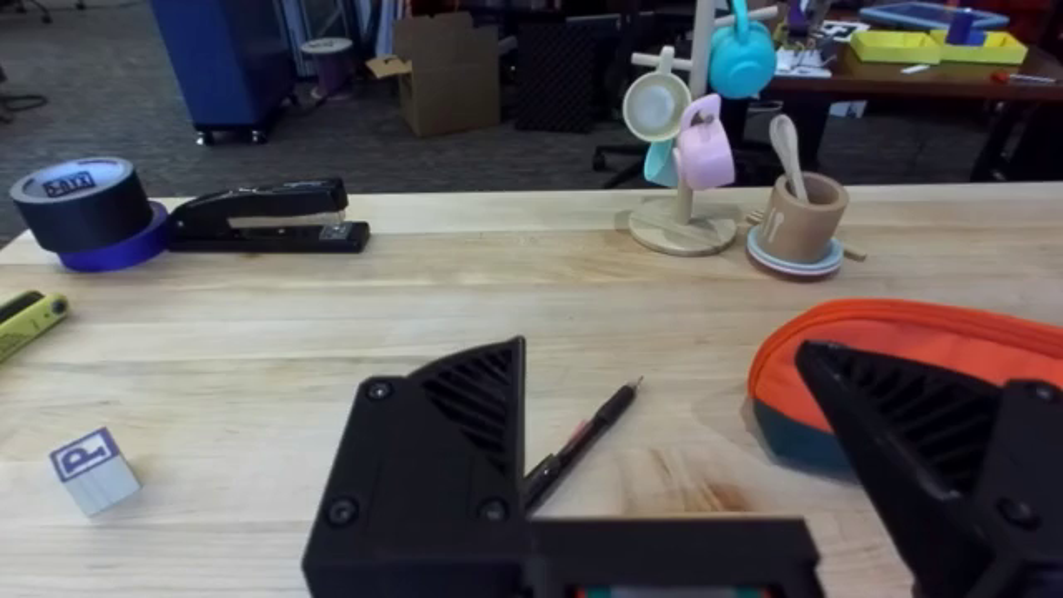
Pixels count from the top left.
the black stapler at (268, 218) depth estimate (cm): 55
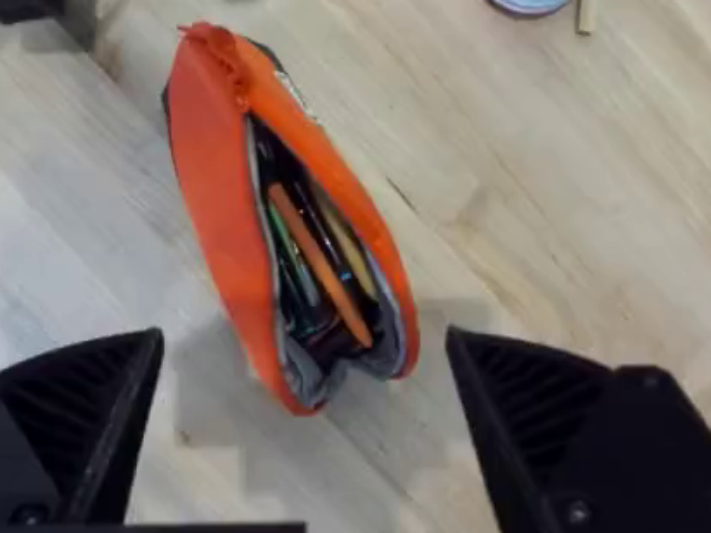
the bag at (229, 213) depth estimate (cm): 33
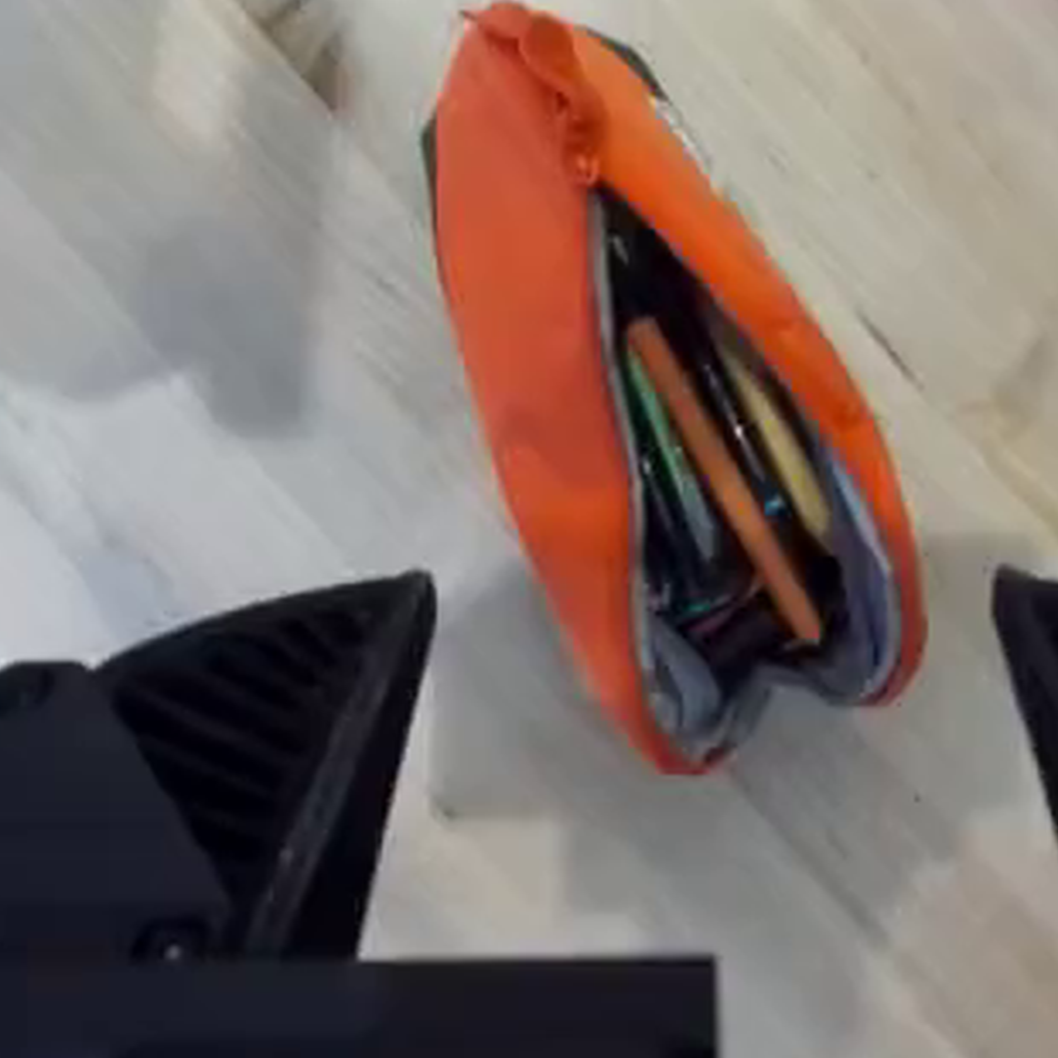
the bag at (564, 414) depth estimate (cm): 33
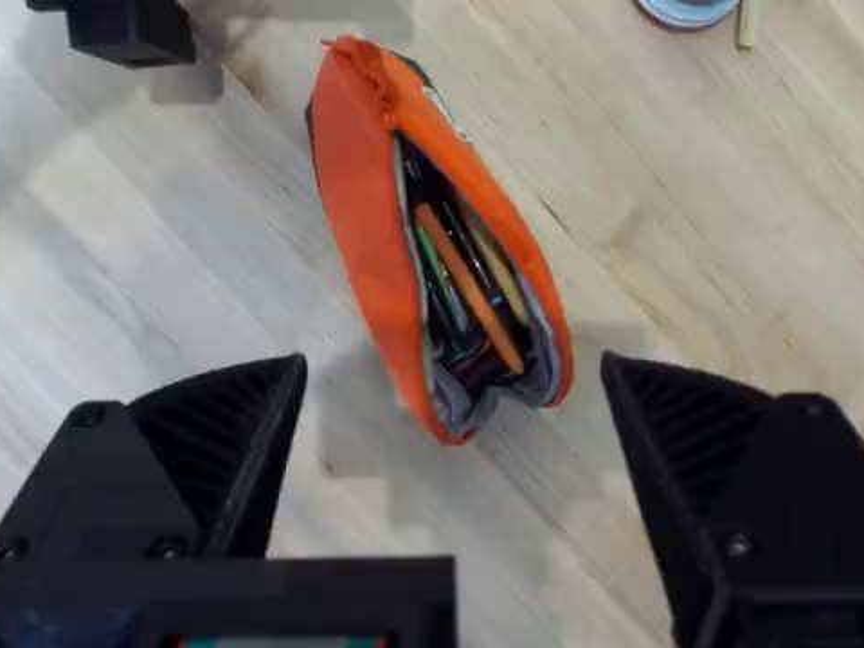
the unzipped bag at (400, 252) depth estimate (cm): 33
